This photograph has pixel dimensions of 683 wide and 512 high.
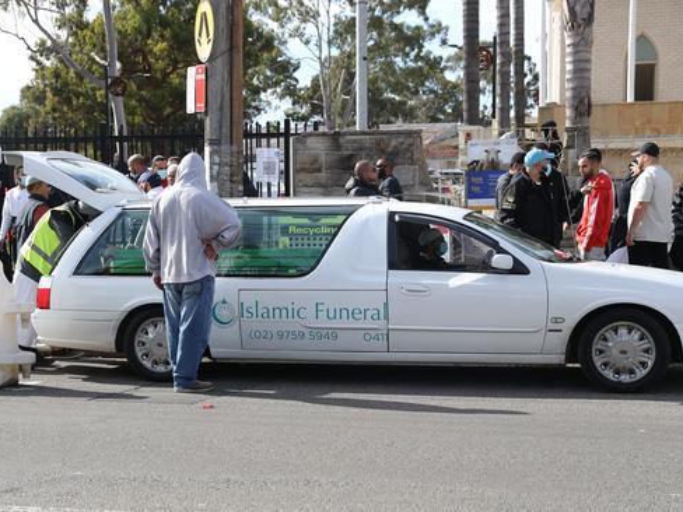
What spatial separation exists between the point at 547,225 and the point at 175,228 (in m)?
4.15

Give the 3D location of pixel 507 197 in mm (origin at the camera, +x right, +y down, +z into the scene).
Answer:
(1651, -579, 10063)

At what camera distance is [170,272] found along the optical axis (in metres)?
7.66

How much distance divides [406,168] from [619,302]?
5.99 meters

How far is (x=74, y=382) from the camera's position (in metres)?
8.55

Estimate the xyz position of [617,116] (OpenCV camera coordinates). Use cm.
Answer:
(596, -300, 2185)

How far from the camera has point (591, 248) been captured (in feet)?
33.5

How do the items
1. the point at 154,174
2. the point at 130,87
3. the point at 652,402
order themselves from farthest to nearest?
the point at 130,87
the point at 154,174
the point at 652,402

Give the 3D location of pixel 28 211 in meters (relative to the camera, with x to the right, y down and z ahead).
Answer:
(-3.05, -0.43, 9.74)

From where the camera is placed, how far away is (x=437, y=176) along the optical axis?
19.9 meters

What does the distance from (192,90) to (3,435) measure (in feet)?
17.2

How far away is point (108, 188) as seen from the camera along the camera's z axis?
370 inches

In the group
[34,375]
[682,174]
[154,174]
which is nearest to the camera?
[34,375]

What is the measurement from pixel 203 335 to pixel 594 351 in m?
2.98

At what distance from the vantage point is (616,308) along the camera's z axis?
7.64m

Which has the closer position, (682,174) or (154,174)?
(154,174)

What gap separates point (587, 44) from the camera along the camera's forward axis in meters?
14.0

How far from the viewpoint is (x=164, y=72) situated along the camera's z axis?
3980cm

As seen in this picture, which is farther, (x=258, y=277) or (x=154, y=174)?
(x=154, y=174)

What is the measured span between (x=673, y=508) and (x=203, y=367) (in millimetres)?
5006

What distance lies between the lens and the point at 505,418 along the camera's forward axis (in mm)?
6899

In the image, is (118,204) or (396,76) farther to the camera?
(396,76)

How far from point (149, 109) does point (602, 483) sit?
36980 millimetres
